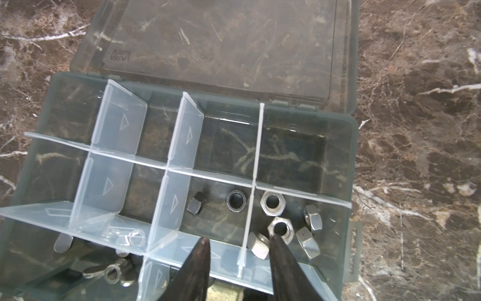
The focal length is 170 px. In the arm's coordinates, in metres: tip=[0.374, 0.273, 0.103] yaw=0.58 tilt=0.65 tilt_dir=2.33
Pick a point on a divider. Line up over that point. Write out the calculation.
Divider: pixel (250, 208)
Spot straight below the gripper: (244, 229)
Offset right in the picture ≈ 0.004 m
Offset up in the picture ≈ 0.014 m
Picture right, in the arm's axes = (cos(yaw), sin(yaw)) = (cos(0.58), sin(0.58)) = (0.836, 0.548)
Picture up, in the arm's axes = (-sin(yaw), cos(yaw)) = (-0.548, 0.836)
Move = offset right * picture right + offset up * picture up = 0.004 * (0.836, 0.548) + 0.014 * (-0.548, 0.836) = (-0.004, 0.014) m
Target = tip + move = (0.374, 0.273) + (-0.004, 0.014) = (0.370, 0.287) m
Distance to move = sqrt((-0.004)^2 + 0.014^2) = 0.015 m
Lined up before the move (within 0.02 m)? 0.015 < 0.02, so yes
